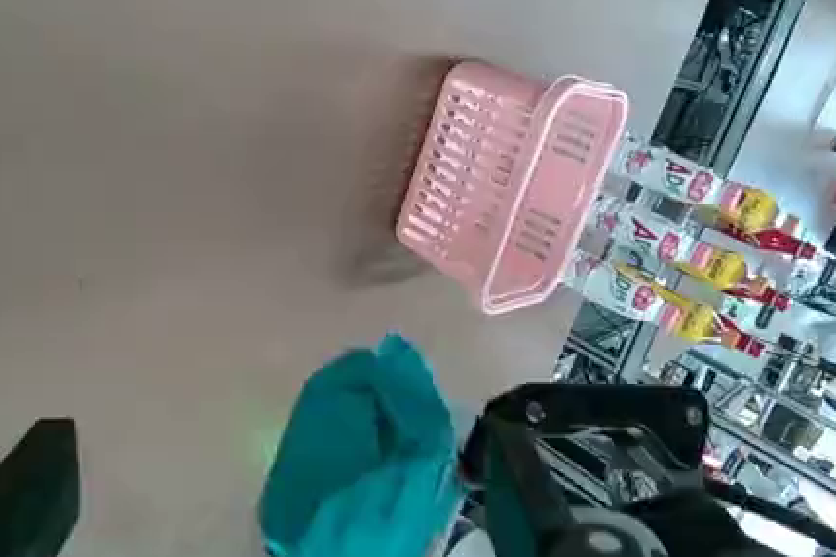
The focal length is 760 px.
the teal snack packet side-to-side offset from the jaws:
right: 0.017 meters
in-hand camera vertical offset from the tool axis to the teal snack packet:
down: 0.030 meters
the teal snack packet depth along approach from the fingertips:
0.041 meters
